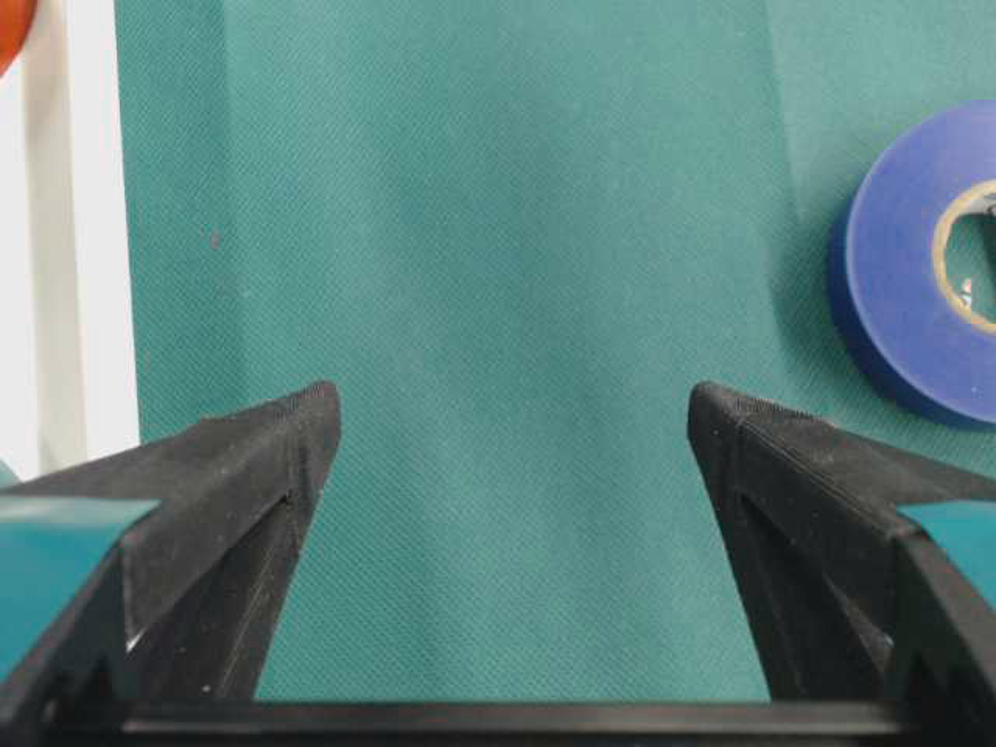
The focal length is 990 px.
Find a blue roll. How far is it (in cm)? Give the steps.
Pixel: (895, 296)
Opposite edges: (912, 126), (912, 410)
Apparent size = 410 − 126 = 284 px
True size ≈ 6.5 cm
Distance from the camera = focal length × true size / apparent size = 990 × 6.5 / 284 = 22.7 cm
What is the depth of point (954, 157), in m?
0.223
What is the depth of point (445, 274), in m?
0.245
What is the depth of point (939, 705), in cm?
8.5
